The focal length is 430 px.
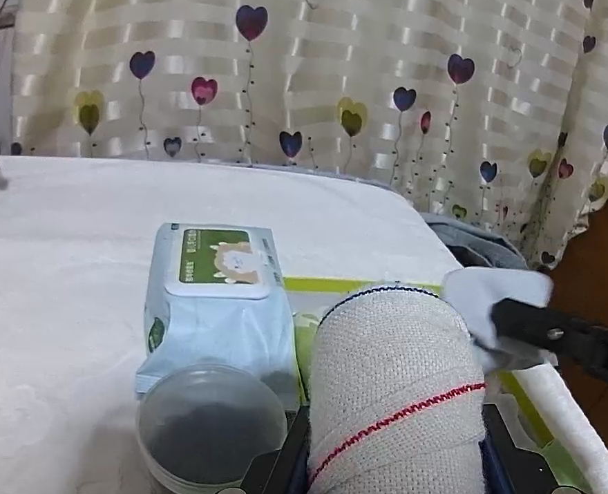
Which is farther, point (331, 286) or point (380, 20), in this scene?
point (380, 20)

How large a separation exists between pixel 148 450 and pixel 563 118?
1.030m

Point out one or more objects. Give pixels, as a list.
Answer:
- round clear lidded container (211,428)

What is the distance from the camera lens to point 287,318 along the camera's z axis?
0.247m

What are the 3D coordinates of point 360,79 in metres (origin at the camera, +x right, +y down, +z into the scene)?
(0.091, -0.311, 0.742)

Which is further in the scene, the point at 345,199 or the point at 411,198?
the point at 411,198

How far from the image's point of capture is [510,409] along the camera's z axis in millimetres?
252

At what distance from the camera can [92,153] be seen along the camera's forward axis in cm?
64.8

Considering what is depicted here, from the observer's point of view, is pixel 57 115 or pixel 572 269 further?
pixel 572 269

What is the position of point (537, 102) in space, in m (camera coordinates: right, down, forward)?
(0.494, -0.340, 0.807)

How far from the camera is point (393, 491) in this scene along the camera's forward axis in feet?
0.232

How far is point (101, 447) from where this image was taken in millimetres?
208

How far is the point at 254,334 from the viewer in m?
0.234

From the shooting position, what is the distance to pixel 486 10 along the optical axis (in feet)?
2.329

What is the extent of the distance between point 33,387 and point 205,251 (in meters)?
0.151

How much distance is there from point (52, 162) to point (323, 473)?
0.570 meters

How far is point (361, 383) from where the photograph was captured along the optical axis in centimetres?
9.2

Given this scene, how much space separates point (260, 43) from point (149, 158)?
0.268 m
